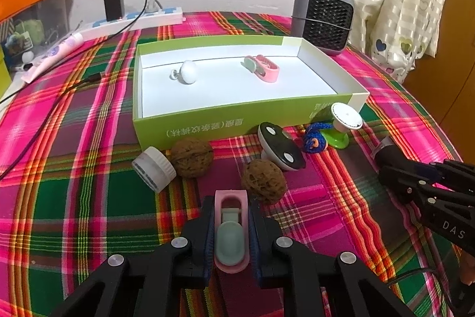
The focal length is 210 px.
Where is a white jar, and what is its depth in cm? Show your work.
Location: (154, 168)
Edge pixels: (140, 153), (168, 184)
Span in pixels = sqrt((168 - 140)^2 + (184 - 153)^2) = 42 px
Physical span ≈ 2.6 cm
Depth = focal length * physical span / span in pixels = 210 * 2.6 / 42 = 13.0 cm
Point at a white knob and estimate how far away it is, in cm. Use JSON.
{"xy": [186, 71], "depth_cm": 20.2}
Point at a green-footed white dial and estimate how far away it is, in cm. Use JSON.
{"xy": [345, 118], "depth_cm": 16.0}
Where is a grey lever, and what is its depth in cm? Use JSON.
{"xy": [230, 237], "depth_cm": 9.6}
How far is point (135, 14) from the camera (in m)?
0.35
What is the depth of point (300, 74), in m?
0.26
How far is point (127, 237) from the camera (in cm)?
11.2
